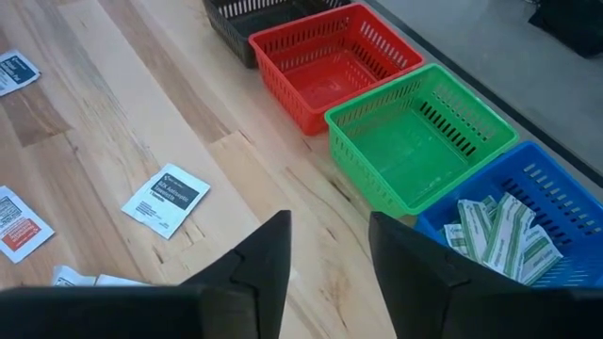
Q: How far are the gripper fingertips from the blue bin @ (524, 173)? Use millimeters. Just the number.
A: 273
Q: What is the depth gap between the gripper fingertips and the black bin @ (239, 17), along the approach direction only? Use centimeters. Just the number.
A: 33.8
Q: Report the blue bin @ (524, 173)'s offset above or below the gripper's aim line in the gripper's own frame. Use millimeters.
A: down by 50
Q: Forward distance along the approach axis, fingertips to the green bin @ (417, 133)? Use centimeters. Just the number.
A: 23.7
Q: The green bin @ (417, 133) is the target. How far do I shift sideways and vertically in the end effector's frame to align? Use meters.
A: right by 0.117 and down by 0.025
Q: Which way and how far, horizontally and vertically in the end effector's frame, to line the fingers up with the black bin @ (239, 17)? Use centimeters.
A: left by 9.1 and up by 10.2
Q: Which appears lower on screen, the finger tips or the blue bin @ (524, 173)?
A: the finger tips
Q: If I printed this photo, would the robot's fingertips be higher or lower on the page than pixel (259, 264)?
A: higher
